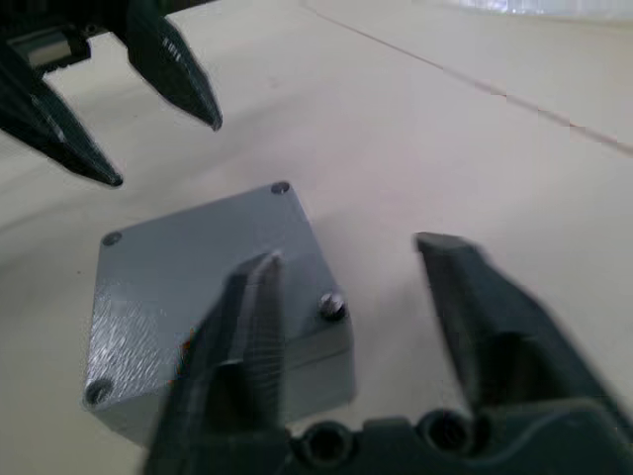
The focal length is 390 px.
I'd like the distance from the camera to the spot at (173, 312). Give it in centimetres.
11

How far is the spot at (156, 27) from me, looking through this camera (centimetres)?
15

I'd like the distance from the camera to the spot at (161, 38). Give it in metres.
0.15

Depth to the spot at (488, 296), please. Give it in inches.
3

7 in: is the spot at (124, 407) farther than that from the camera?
no

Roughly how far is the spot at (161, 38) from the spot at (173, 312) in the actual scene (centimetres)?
11

